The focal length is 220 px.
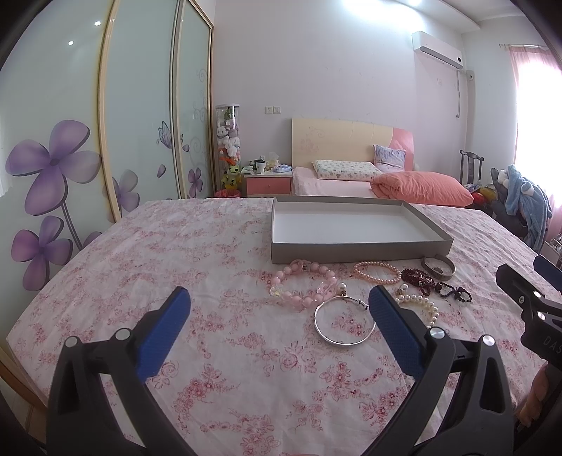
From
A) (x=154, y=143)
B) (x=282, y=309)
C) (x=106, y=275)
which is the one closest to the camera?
(x=282, y=309)

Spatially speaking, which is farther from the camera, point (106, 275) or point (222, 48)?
point (222, 48)

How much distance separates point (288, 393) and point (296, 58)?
2596mm

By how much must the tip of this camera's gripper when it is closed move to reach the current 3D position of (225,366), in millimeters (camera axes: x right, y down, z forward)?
(-50, 92, 34)

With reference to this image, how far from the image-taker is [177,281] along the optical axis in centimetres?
26.8

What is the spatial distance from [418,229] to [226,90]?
2.35 m

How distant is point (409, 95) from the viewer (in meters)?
1.91

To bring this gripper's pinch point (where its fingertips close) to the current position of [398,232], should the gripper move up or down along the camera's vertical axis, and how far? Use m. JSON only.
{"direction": "up", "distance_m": 0.028}

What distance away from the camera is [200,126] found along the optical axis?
1830mm

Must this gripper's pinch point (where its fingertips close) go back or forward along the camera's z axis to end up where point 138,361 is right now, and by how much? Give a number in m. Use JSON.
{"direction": "back", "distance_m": 0.078}

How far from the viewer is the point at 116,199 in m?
0.83

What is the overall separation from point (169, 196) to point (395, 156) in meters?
2.27

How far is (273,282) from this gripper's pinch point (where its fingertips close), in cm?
14.3

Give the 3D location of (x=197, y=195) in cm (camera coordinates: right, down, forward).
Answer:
(-77.7, -31.0, 190.4)

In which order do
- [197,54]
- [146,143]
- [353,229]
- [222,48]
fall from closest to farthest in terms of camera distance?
[353,229] → [146,143] → [197,54] → [222,48]

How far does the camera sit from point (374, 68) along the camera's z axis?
1801 mm

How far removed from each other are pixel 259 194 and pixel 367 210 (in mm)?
1733

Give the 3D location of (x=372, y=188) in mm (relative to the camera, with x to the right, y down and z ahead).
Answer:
(760, -338, 1651)

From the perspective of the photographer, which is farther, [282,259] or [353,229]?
[353,229]

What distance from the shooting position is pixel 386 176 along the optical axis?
1416 mm

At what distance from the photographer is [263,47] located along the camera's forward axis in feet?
5.70

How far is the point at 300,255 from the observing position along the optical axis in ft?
0.99

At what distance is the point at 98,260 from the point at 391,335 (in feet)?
1.45

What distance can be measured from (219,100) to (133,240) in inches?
87.40

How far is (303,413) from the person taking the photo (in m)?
0.12

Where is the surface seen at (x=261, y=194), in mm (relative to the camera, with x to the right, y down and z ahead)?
(-187, -346, 2141)

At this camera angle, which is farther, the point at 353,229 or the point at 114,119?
the point at 114,119
